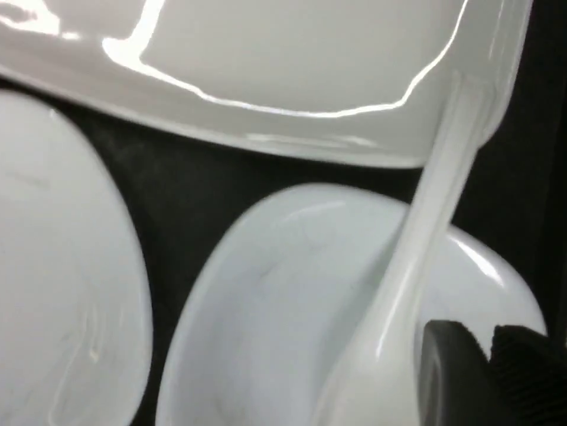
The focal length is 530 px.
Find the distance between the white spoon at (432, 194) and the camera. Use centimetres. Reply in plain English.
Seen from the camera, the white spoon at (432, 194) lies at a depth of 19 centimetres.
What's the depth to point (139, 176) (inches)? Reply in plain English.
The estimated depth of point (139, 176) from the camera is 8 inches.
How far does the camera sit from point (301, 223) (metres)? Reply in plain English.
From the lens, point (301, 223) is about 0.19 metres away.
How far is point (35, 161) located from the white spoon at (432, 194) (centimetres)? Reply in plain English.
distance from point (35, 161) to the white spoon at (432, 194) is roughly 14 centimetres
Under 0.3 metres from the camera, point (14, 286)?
yes
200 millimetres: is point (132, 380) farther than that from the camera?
no
